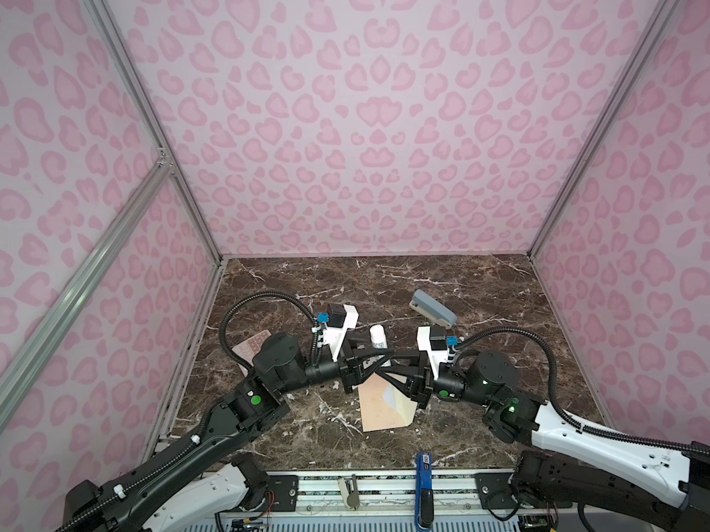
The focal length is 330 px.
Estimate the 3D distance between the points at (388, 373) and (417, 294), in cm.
46.7
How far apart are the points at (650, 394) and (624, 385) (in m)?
0.075
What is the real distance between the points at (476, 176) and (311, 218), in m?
0.554
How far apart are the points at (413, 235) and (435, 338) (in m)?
0.730
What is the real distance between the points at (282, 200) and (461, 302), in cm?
67.8
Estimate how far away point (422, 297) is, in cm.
103.4
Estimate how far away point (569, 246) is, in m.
1.079
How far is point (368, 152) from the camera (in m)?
0.975
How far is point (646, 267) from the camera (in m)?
0.804
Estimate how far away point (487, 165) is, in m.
1.007
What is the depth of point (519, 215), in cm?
114.6
